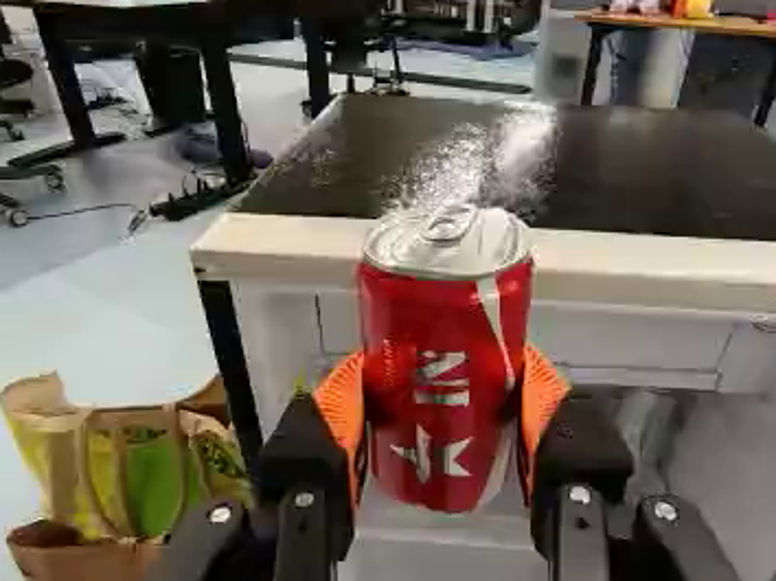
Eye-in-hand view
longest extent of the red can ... 11.3 cm.
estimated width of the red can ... 5.4 cm.
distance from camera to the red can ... 16.1 cm.
